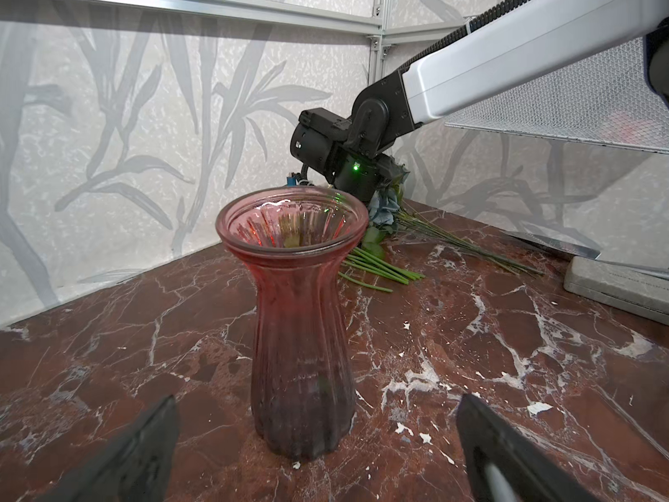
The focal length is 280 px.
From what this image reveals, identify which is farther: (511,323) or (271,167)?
(271,167)

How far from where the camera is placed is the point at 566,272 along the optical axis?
50.7 cm

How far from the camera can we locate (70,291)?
0.451 metres

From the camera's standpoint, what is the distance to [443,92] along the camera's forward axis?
28.4 centimetres

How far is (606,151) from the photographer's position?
561 millimetres

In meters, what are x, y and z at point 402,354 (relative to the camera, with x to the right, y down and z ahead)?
(0.086, 0.124, 0.368)

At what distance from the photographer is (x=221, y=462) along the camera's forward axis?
0.257 meters

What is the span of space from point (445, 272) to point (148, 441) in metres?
0.510

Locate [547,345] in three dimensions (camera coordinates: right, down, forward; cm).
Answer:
(27.9, 11.6, 38.9)

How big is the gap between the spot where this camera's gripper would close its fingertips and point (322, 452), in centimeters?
20.7

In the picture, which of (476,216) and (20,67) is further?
(476,216)

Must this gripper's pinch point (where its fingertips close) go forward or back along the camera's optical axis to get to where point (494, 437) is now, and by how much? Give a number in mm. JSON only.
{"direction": "back", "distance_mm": 17}

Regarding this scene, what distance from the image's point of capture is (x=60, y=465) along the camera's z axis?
24.5 centimetres

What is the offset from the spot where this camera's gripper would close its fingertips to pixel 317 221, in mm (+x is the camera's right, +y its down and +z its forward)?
(-9, -72, 131)

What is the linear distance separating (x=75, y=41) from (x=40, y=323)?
378mm

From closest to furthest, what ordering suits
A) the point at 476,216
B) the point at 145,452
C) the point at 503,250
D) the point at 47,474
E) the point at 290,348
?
the point at 145,452, the point at 290,348, the point at 47,474, the point at 503,250, the point at 476,216

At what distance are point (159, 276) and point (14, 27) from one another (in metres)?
0.352

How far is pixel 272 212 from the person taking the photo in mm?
215

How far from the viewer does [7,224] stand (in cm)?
37.3

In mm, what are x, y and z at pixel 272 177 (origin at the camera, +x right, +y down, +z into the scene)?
(-155, -171, 684)

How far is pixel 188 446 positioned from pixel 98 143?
43.6 cm

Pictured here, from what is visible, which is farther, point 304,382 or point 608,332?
point 608,332

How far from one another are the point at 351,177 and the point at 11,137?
0.460 metres

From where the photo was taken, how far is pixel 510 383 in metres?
0.339

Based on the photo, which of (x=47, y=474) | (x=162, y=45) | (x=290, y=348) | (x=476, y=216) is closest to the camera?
(x=290, y=348)

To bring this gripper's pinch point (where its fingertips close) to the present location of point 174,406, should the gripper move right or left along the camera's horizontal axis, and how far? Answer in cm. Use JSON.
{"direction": "left", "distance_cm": 4.7}

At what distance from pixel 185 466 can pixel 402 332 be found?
28.5 centimetres
